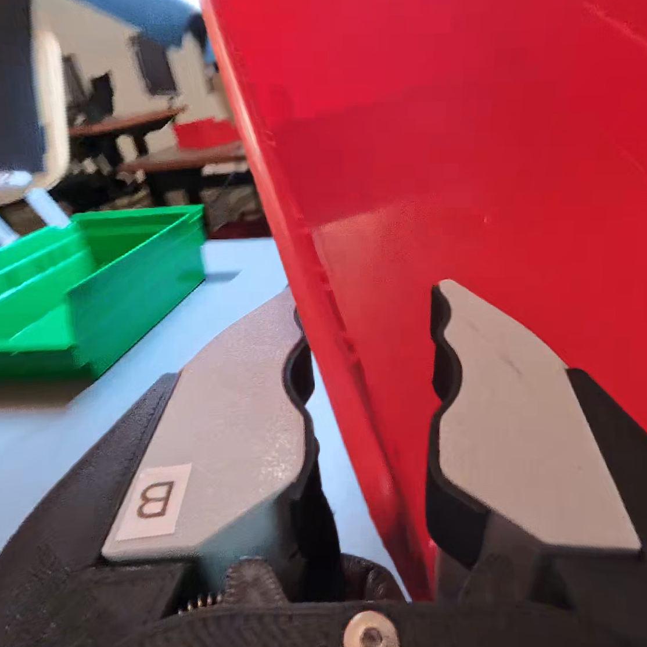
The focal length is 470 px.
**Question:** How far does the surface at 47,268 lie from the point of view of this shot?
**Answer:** Its depth is about 70.6 cm.

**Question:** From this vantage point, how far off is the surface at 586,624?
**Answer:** Approximately 4.8 cm.

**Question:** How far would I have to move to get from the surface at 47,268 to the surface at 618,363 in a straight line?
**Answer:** Roughly 72.9 cm.

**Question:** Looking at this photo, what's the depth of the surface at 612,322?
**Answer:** 19.8 cm from the camera.

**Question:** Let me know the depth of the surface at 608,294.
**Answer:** Around 20.5 cm.

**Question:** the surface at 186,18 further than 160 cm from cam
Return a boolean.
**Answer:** false

